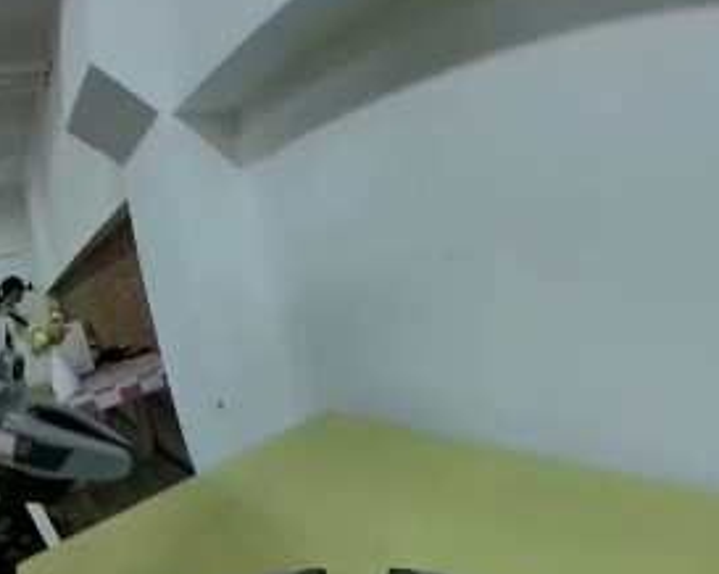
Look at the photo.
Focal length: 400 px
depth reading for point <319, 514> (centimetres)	43.6
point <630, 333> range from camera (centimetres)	46.0
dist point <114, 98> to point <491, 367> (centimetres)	105.4
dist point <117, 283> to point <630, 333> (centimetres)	255.9
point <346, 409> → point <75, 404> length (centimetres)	112.2
